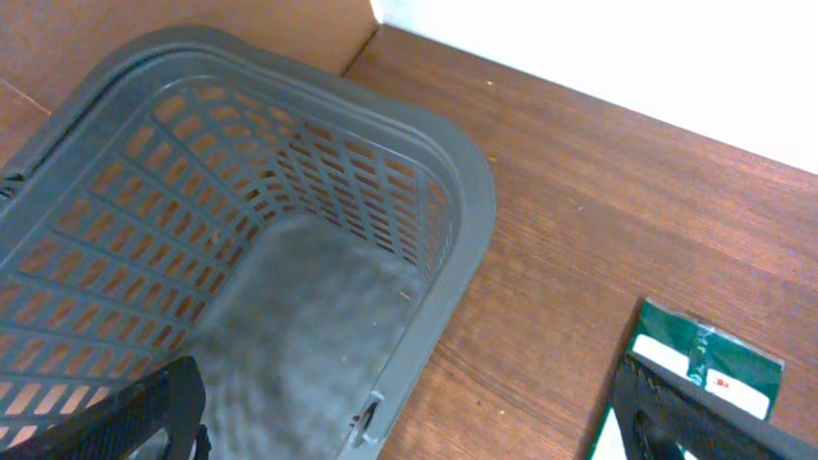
Prompt: If the end effector travels 3.1 inches straight along where it's pointed, does it stop short of the grey basket located at (x=473, y=192)? Yes or no?
Response: Yes.

Prompt: Is the grey basket located at (x=473, y=192) to the gripper's left or to its right?
Response: right

